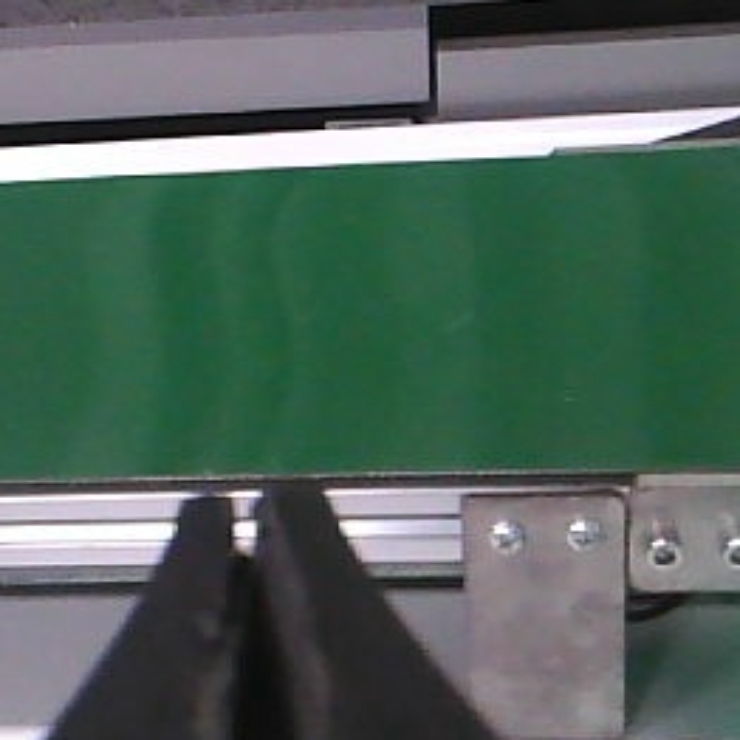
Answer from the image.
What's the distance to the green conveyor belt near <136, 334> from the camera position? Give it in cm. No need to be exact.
35
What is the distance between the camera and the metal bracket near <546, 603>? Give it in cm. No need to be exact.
30
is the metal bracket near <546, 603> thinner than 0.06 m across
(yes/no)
Yes
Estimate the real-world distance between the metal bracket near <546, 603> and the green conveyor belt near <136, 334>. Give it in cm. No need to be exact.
12
